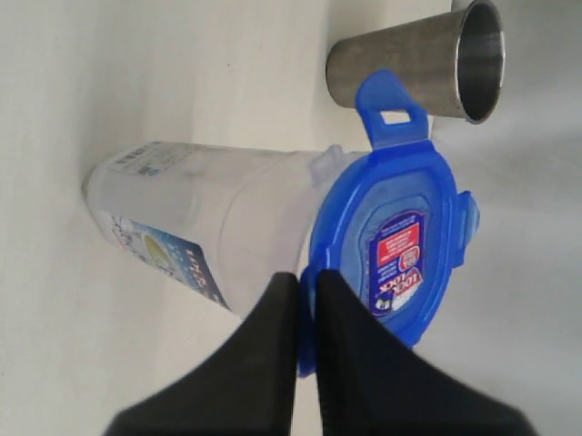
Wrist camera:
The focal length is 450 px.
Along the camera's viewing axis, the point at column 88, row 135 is 26cm out.
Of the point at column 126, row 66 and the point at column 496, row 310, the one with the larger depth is the point at column 496, row 310.
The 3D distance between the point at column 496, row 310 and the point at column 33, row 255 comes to 47cm.
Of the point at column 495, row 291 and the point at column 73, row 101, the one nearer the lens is the point at column 73, row 101.
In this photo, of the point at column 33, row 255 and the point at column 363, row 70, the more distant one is the point at column 363, row 70.
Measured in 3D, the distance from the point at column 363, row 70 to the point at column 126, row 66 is 19cm.
